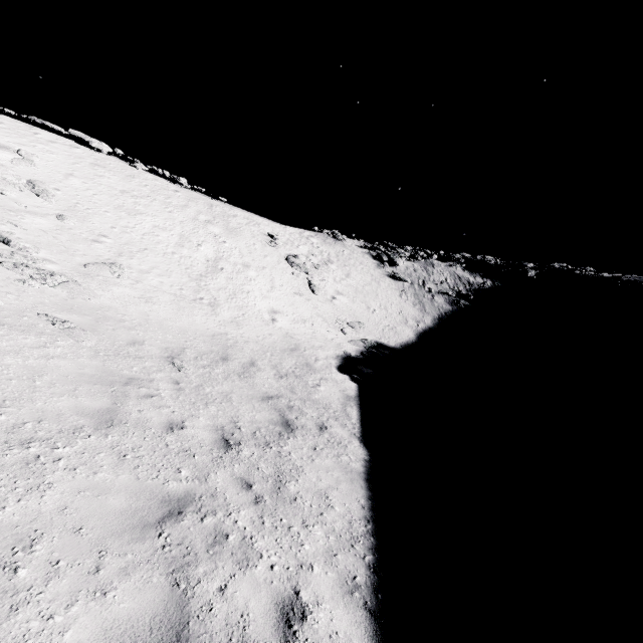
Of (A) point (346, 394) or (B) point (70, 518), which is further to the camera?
(A) point (346, 394)

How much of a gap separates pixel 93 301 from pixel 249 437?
7.54 m

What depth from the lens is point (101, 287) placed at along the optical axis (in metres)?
12.0

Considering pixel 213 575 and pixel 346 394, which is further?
pixel 346 394

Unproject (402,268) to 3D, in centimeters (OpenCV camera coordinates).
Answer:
(949, -619, 3772)

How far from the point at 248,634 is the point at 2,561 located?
2.36m

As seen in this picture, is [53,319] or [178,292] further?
[178,292]

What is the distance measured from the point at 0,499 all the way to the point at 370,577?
4.49m

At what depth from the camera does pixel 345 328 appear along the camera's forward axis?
22.4 m

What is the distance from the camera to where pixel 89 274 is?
12500 mm

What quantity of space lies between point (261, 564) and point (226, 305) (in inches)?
577

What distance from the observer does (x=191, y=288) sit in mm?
16812

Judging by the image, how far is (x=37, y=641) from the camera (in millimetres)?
2473

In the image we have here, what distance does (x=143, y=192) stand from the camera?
923 inches

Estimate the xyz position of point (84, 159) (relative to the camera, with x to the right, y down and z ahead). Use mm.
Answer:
(-16260, -11150, 22094)

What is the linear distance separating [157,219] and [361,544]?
22594mm

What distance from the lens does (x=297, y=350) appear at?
15.8 m

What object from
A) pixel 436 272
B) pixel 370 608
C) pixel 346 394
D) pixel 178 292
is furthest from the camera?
pixel 436 272

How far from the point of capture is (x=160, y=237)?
1977 cm

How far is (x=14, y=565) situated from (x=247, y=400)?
6.39m

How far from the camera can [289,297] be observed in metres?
23.2

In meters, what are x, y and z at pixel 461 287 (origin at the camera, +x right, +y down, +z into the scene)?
(15.63, -3.75, 35.84)

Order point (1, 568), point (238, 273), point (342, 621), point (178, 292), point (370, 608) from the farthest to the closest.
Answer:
1. point (238, 273)
2. point (178, 292)
3. point (370, 608)
4. point (342, 621)
5. point (1, 568)
